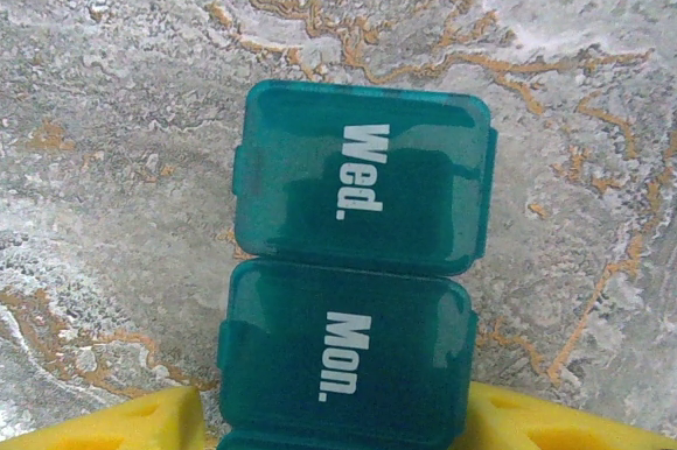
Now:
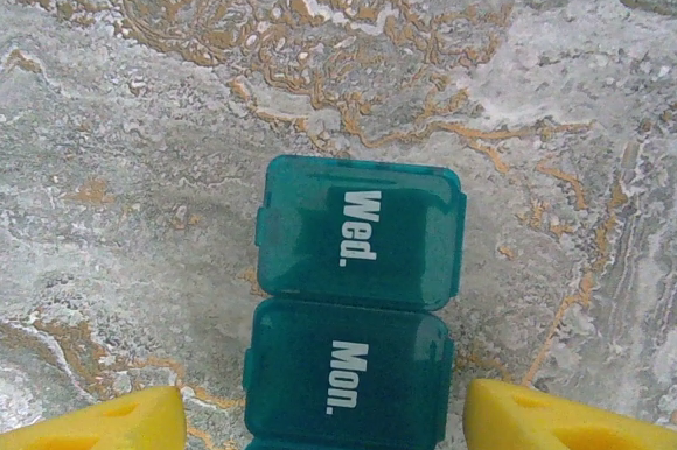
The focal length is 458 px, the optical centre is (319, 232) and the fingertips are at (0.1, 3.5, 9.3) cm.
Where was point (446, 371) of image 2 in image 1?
[467, 349]
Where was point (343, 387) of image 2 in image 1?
[340, 369]
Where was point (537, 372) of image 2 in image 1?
[572, 353]
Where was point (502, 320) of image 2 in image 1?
[531, 290]
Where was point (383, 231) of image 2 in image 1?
[391, 175]
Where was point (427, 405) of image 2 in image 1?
[443, 390]
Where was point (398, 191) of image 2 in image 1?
[411, 126]
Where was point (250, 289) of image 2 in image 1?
[233, 253]
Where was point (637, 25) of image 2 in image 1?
out of view
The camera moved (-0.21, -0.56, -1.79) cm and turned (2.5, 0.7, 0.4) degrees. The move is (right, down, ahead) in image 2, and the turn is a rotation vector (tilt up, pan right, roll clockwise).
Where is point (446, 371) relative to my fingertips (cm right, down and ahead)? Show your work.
Same point in image 1: (467, 349)
Lens distortion: small
With the camera's turn undone = (467, 349) rotated by (-2.5, -0.7, -0.4) degrees = (463, 369)
Disparity in x = 463 - 446 = 17 px
Pixels from centre = 463 - 319 = 144 px
Depth = (focal length * move right - pixels from centre * move ahead) / disparity = (458 * (-0.21) - 144 * (-1.79)) / 17 = (-96.18 - (-257.76)) / 17 = 161.58 / 17 = 9.5 cm
Right of the camera = (x - centre x) * depth / focal length = (446 - 319) * 9.5 / 458 = 2.6 cm
Down from the camera = (y - centre y) * depth / focal length = (371 - 232) * 9.5 / 458 = 2.9 cm
From the fingertips = (right, down, depth) - fingertips = (2.6, 2.9, 9.5) - (0.1, 3.5, 9.3) = (2.5, -0.6, 0.2) cm
Between the fingers? maybe
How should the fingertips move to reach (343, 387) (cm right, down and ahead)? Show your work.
Same point in image 1: (340, 369)
Lens distortion: small
With the camera's turn undone = (340, 369) rotated by (-2.5, -0.7, -0.4) degrees = (336, 391)
Disparity in x = 336 - 343 = -7 px, too small to triangulate
Estimated depth ≈ 9.2 cm
Right of the camera = (x - centre x) * depth / focal length = (343 - 319) * 9.2 / 458 = 0.5 cm
Down from the camera = (y - centre y) * depth / focal length = (387 - 232) * 9.2 / 458 = 3.1 cm
From the fingertips = (right, down, depth) - fingertips = (0.5, 3.1, 9.2) - (0.1, 3.5, 9.3) = (0.4, -0.4, -0.1) cm
Between the fingers? yes
